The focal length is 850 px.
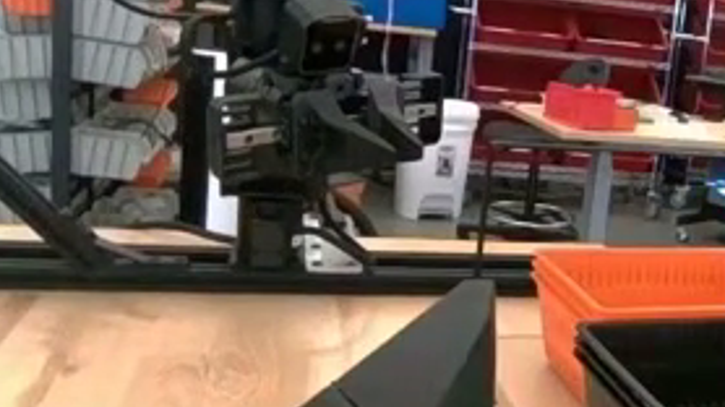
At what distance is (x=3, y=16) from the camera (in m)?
2.633

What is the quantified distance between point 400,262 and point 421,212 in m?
3.177

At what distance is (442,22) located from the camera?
4.182 m

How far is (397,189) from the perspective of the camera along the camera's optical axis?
3.972 m

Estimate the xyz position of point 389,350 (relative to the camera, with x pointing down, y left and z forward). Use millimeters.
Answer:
(14, -3, 84)

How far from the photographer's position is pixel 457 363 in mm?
80

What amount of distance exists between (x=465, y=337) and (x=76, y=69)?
2794mm

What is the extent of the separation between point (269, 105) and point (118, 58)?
2.261 meters

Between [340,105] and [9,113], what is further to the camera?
[9,113]

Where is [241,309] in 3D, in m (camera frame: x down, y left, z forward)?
(0.085, 0.094, 0.724)

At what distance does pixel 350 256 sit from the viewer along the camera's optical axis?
0.789 m

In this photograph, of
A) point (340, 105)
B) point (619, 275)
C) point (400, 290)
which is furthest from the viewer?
point (400, 290)

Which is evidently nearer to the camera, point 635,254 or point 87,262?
point 635,254

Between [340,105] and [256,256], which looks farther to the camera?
[256,256]

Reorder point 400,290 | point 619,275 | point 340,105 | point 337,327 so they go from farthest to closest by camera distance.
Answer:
point 400,290
point 337,327
point 340,105
point 619,275

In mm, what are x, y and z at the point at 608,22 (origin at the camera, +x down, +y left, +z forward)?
(-939, -1269, 4208)

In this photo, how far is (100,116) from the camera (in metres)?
2.881

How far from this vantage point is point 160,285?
0.751 metres

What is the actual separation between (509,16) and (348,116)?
3792mm

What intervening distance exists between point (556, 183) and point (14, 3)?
2.335 metres

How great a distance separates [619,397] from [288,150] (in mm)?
317

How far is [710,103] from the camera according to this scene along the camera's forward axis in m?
3.870

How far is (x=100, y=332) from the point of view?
66.7 cm
